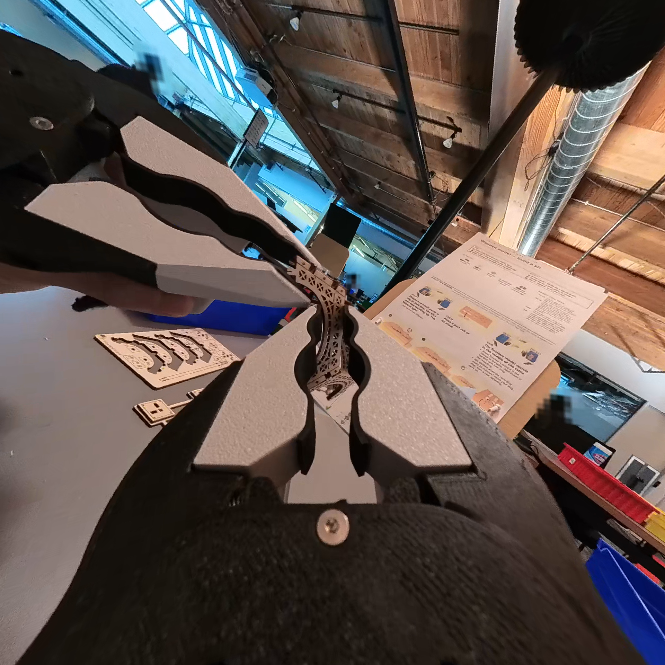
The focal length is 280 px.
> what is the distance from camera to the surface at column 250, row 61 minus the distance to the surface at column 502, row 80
Something like 2.83 m.
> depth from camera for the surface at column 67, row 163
Its depth is about 0.11 m.
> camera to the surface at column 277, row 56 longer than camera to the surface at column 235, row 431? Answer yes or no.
yes
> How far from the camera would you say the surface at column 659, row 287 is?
Looks like 4.07 m.
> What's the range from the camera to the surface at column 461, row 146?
I'd say 4.04 m.
